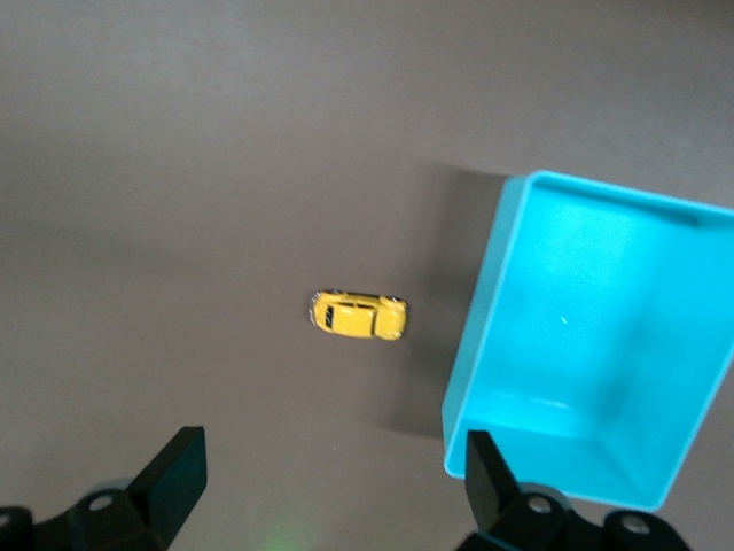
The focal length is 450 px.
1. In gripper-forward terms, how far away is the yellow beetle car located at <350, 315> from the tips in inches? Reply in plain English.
12.9 inches from the fingertips.
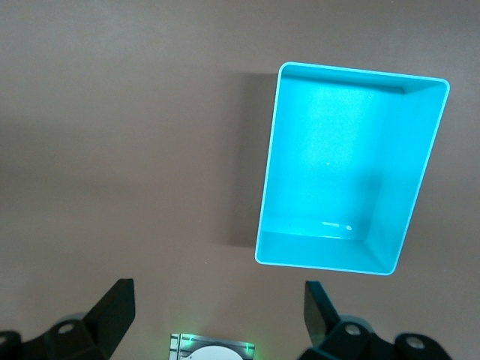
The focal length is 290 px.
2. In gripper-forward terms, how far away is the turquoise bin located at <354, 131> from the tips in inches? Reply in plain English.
14.6 inches from the fingertips.
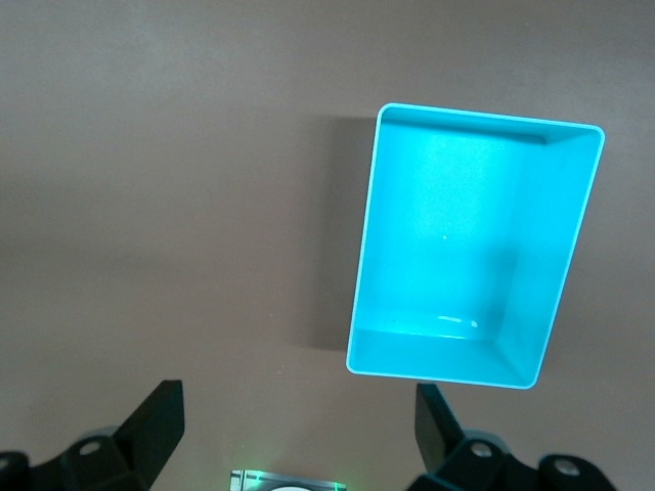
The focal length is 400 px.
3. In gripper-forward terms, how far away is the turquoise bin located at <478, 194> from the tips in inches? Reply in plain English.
14.9 inches from the fingertips.
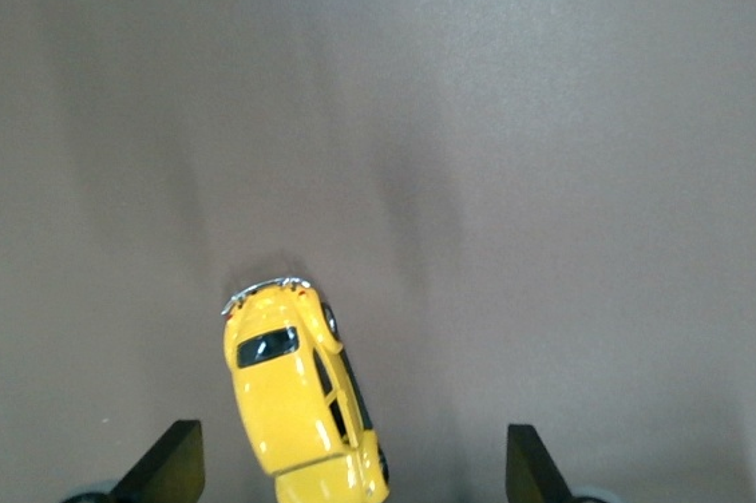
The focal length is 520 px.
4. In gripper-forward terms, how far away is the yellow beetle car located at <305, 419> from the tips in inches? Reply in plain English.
1.5 inches from the fingertips.
